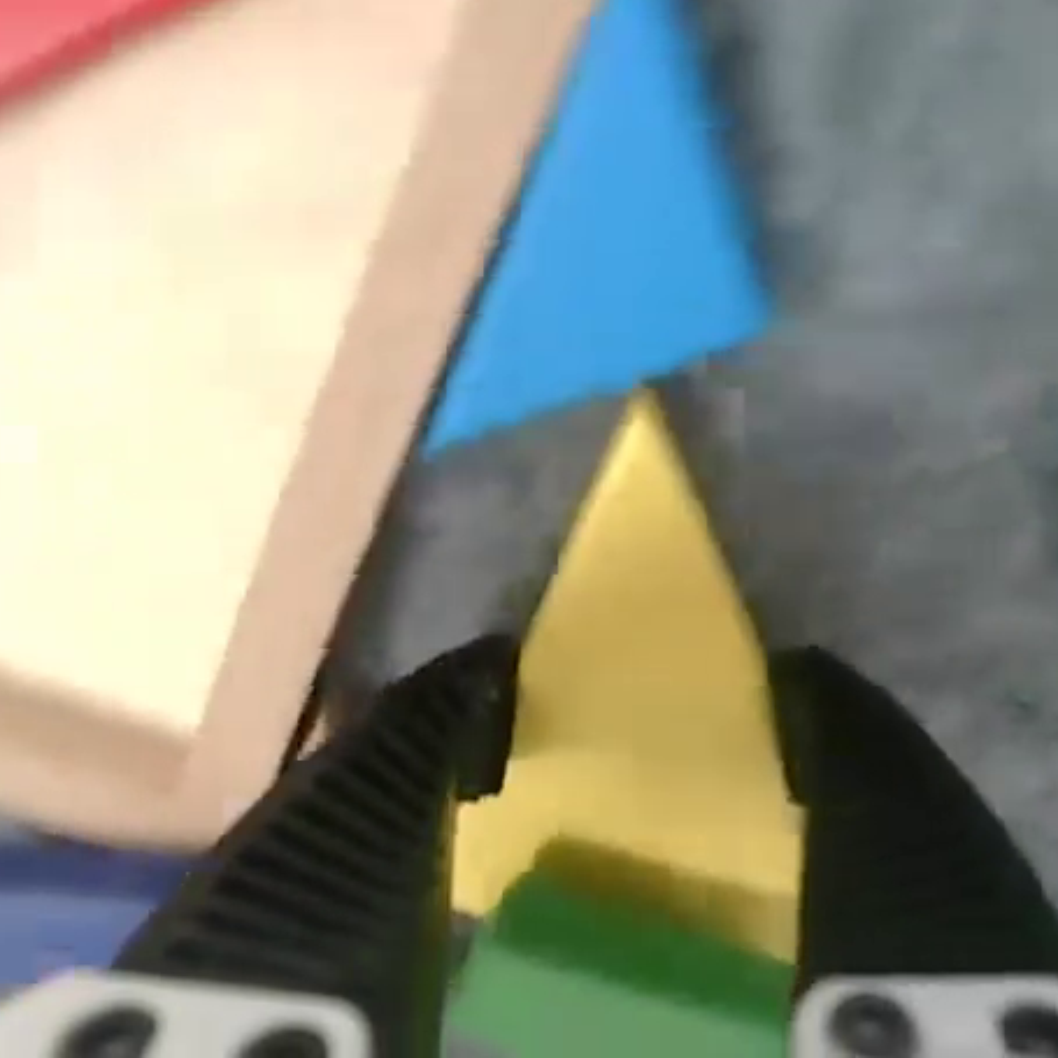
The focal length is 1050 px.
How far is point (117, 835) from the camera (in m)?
0.120
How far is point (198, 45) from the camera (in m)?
0.091
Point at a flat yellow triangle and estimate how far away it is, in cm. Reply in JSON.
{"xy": [645, 617], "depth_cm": 11.1}
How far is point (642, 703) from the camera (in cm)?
11.4
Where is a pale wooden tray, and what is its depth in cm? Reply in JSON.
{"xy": [361, 349], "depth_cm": 9.5}
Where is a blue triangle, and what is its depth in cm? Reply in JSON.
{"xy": [612, 268], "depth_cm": 9.1}
